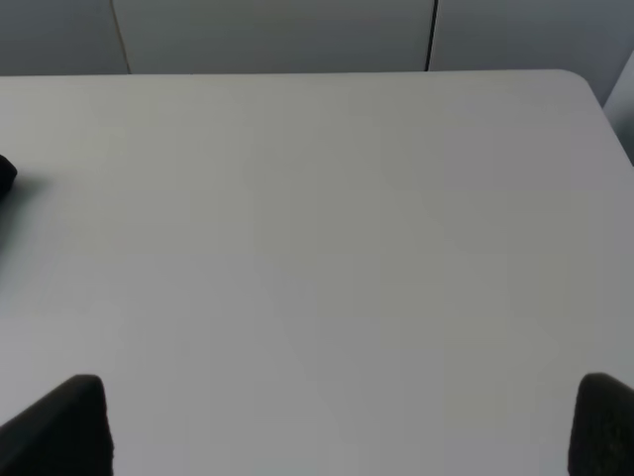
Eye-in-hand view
front-most of the point at column 259, row 435, the point at column 312, row 147 = The point at column 259, row 435
the point at column 259, row 435–the point at column 423, row 342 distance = 13.3 centimeters
the point at column 585, row 138 observed depth = 58.5 centimeters
Distance (the point at column 321, row 256, the point at column 122, row 120) = 26.9 centimeters
line length the point at column 616, row 265 to the point at column 312, row 147 = 28.4 centimeters
